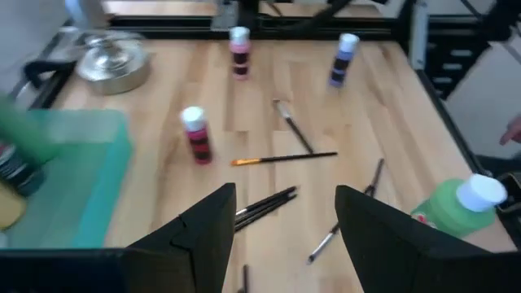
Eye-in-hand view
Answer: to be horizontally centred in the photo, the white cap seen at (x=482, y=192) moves left.
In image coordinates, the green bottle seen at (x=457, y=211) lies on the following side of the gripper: right.
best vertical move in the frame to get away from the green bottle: up
